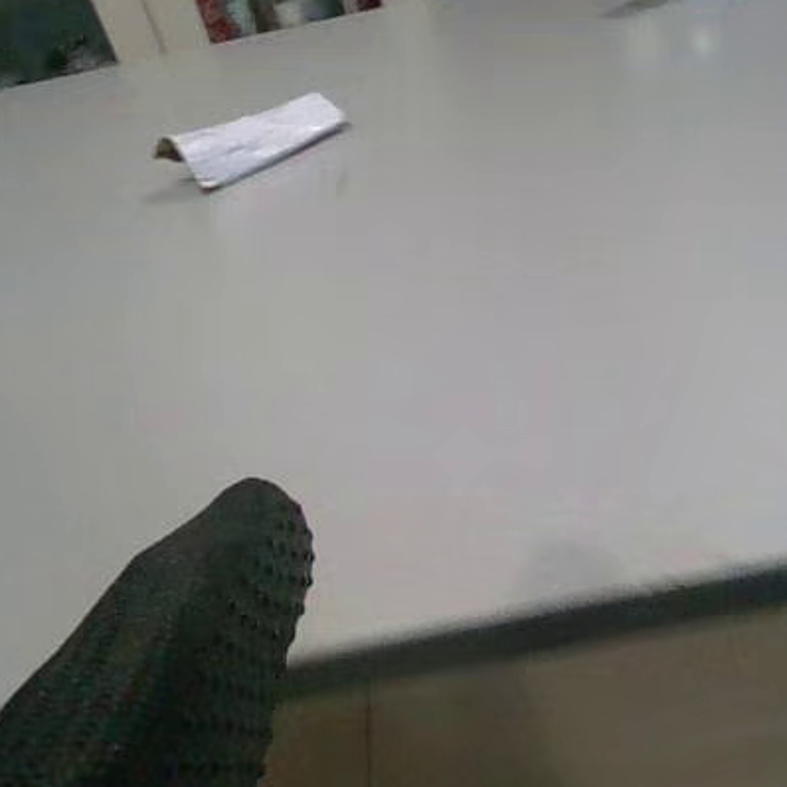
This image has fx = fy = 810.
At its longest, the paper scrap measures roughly 3.7in.
